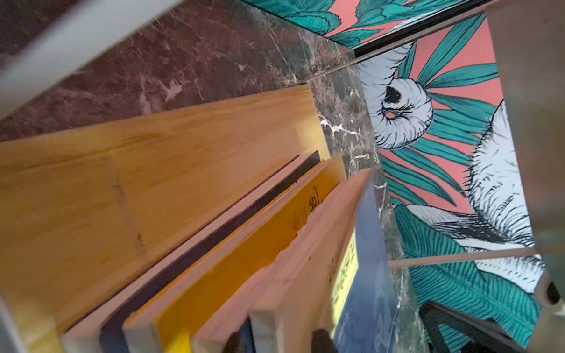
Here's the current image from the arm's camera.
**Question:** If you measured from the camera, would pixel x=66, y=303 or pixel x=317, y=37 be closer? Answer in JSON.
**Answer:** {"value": "pixel x=66, y=303"}

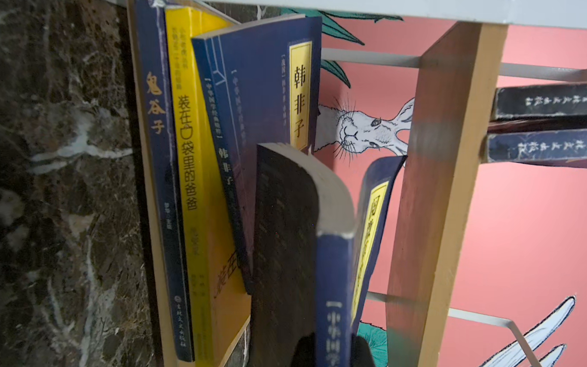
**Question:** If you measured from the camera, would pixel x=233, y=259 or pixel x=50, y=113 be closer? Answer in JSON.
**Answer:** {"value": "pixel x=50, y=113"}

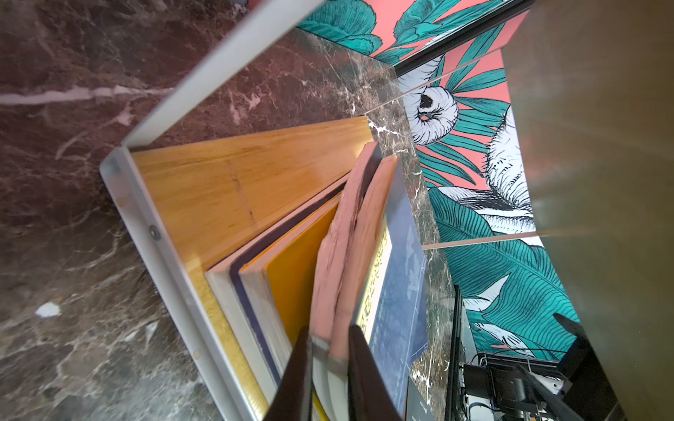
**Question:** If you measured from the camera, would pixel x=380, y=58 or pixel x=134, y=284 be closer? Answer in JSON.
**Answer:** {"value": "pixel x=134, y=284"}

